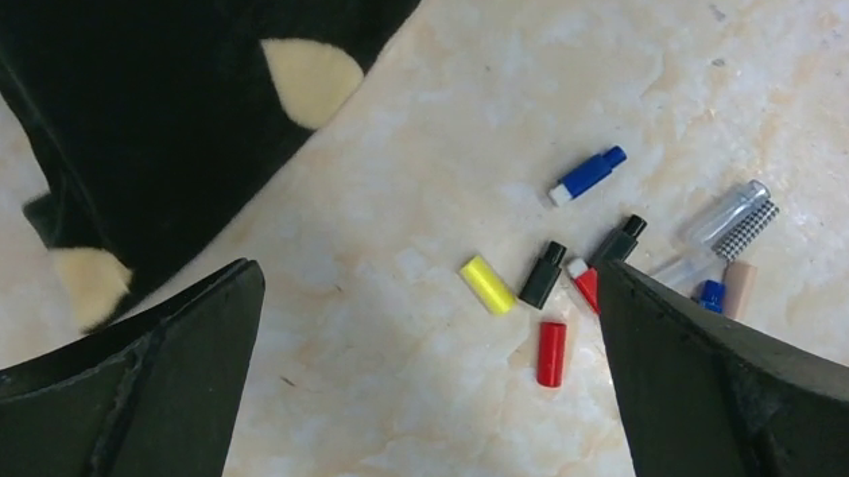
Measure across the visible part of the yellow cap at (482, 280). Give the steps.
Real size ≈ 3.0 cm
Edges: (468, 263), (508, 311)
Apparent size = √((508 − 468)² + (311 − 263)²) = 62 px
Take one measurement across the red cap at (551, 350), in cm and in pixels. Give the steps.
Real size ≈ 3.1 cm
Edges: (549, 387), (553, 322)
Apparent size = √((553 − 549)² + (387 − 322)²) = 65 px
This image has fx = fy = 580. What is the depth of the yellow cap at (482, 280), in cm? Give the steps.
Distance = focal length × real size / apparent size = 580 × 3.0 / 62 = 28.1 cm
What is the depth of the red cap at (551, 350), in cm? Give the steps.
Distance = focal length × real size / apparent size = 580 × 3.1 / 65 = 27.7 cm
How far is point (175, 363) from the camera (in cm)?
9.9
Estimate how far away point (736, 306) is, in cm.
27.8
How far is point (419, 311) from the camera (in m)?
0.299
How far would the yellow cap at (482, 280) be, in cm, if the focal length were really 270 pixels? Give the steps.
Distance = focal length × real size / apparent size = 270 × 3.0 / 62 = 13.1 cm
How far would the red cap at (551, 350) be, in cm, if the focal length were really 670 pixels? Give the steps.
Distance = focal length × real size / apparent size = 670 × 3.1 / 65 = 32.0 cm
